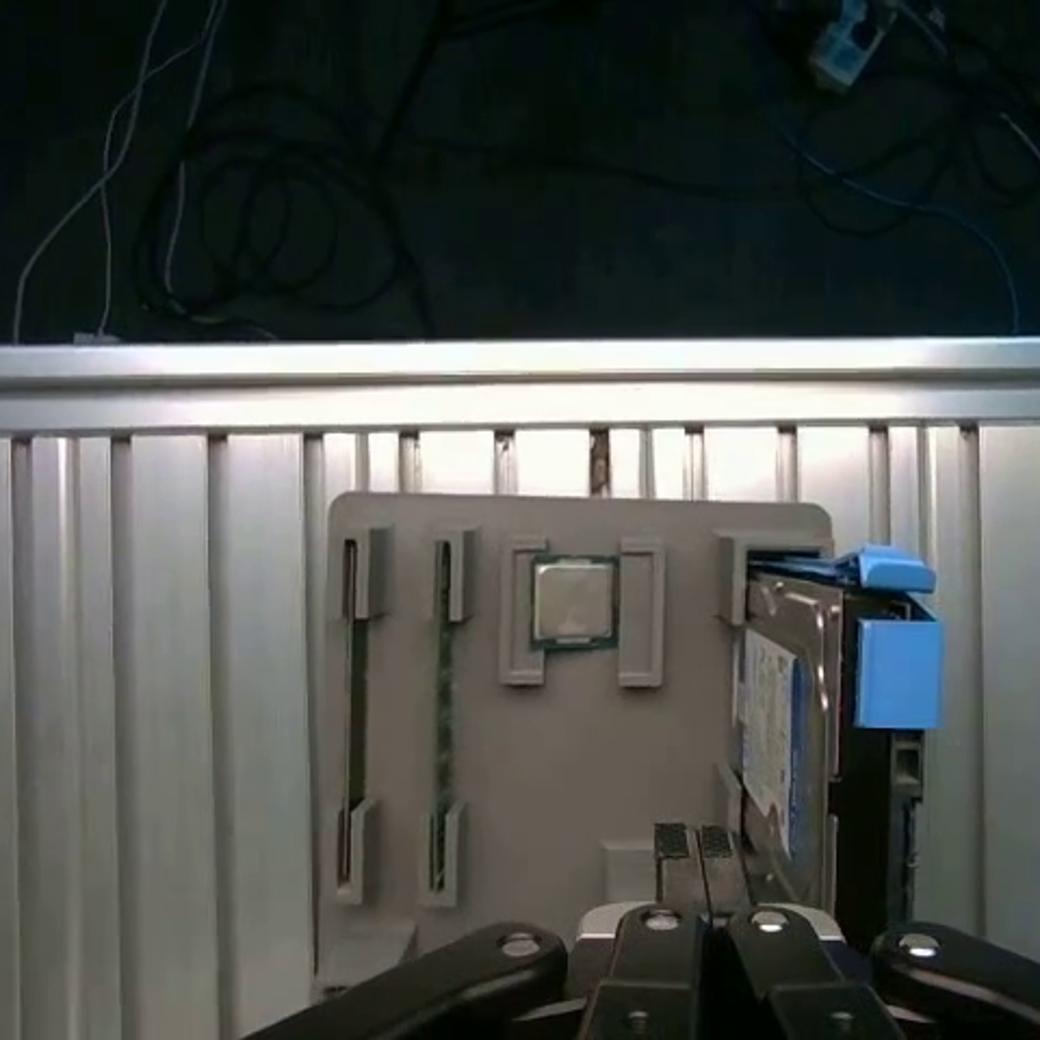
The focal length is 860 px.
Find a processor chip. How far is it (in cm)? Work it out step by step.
Location: (575, 601)
Edge pixels: (574, 560), (574, 644)
Size in pixels = 644 - 560 = 84 px
Actual size ≈ 3.4 cm
Depth = focal length · actual size / size in pixels = 860 · 3.4 / 84 = 34.8 cm
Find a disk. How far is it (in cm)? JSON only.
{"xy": [813, 694], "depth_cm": 22.6}
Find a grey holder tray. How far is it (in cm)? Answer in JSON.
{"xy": [586, 791], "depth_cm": 35.4}
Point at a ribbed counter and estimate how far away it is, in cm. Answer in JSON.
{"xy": [152, 716], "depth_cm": 35.4}
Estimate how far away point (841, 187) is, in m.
1.217
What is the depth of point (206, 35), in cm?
118.8
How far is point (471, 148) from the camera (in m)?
1.191
